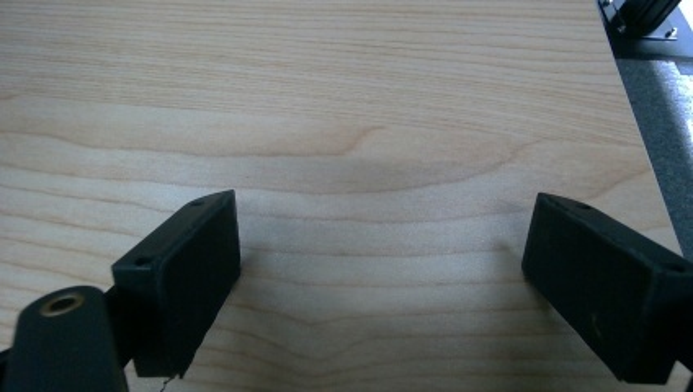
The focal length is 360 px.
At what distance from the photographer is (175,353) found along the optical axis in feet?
0.210

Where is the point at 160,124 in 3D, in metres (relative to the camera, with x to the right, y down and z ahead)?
(-0.065, -0.025, 0.125)

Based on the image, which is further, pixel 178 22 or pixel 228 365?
pixel 178 22

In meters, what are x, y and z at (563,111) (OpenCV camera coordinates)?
(0.077, -0.030, 0.126)

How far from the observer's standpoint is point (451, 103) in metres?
0.128

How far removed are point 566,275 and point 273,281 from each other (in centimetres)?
7.1

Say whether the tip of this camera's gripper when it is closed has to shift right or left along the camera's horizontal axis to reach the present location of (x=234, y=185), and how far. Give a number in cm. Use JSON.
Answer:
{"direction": "left", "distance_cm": 4.4}

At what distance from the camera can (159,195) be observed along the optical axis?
0.112 metres

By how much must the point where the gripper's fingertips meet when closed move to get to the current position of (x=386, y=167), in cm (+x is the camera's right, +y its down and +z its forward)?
(0.4, -1.6, 0.3)

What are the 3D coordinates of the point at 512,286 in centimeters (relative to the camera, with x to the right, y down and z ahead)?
(4.6, 2.5, 9.8)

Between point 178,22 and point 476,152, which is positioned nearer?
point 476,152

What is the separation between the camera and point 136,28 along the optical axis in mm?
149

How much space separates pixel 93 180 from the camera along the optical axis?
114mm

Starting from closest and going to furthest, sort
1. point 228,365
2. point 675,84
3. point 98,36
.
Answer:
1. point 228,365
2. point 98,36
3. point 675,84

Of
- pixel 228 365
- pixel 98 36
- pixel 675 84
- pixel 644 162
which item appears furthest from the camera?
pixel 675 84

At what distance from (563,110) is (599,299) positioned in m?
0.083

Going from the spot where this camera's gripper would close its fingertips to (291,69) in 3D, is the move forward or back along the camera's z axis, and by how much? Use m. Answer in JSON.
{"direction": "forward", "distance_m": 0.024}

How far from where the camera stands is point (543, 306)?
95 mm

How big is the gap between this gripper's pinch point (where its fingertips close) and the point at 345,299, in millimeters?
28

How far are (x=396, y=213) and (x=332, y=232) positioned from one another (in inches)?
0.80

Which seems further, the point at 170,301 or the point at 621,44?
the point at 621,44

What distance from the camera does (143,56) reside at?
0.141 meters

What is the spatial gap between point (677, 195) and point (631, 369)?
1027 mm

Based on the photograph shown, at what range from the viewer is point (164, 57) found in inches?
5.52

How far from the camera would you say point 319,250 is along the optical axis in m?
0.103

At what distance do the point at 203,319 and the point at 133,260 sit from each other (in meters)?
0.020

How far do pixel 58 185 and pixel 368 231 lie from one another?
101 mm
